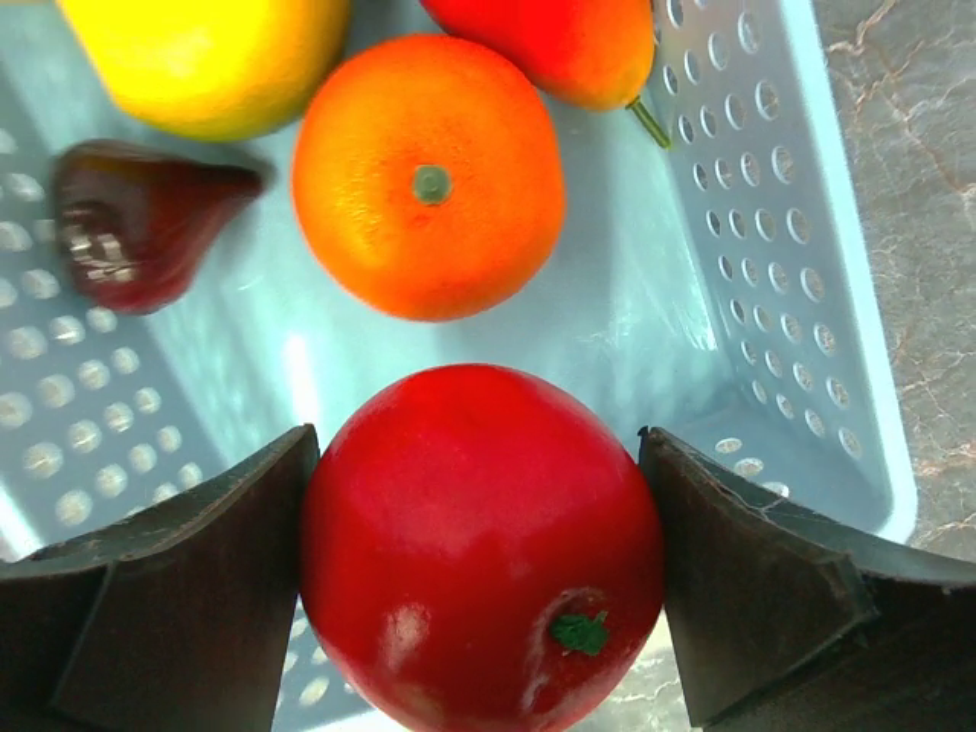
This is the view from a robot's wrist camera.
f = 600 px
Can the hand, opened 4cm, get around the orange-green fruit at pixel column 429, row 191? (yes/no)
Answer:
No.
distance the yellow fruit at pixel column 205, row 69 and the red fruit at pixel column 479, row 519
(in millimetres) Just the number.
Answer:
126
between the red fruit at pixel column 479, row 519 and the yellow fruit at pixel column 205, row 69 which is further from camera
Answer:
yellow fruit
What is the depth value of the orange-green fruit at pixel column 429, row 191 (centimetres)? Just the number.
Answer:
14.6
